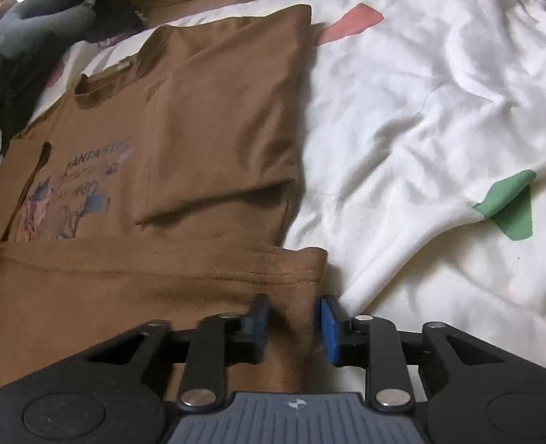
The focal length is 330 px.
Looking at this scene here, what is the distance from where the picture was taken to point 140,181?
0.257 meters

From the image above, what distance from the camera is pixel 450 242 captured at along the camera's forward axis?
150mm

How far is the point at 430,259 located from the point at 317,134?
0.117 meters

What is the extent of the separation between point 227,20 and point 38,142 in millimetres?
348

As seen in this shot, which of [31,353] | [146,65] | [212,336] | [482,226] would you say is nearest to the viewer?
[212,336]

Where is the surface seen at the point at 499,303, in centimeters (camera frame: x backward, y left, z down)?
(-12.4, -10.4, 3.8)

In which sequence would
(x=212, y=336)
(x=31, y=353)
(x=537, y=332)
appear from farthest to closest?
(x=31, y=353)
(x=537, y=332)
(x=212, y=336)

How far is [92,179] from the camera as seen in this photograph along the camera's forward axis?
0.303 meters

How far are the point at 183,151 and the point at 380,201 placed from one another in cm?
15.2

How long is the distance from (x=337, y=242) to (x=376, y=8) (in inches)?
9.92

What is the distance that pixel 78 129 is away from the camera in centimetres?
37.2

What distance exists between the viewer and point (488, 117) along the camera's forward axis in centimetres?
16.8

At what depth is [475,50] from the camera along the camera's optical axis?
0.652 ft

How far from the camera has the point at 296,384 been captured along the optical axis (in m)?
0.127

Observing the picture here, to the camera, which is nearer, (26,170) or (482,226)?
(482,226)

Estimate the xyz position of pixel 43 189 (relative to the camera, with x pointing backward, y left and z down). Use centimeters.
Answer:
(-34.6, 29.3, -4.2)

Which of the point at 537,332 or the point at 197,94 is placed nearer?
the point at 537,332

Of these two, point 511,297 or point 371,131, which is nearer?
point 511,297

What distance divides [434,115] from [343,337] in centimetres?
16.5

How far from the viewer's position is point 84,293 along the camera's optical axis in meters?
0.196

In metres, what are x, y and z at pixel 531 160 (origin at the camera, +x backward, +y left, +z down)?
(-0.145, -0.147, -0.036)

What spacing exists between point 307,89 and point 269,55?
0.051m

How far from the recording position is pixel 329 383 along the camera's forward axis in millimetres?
131
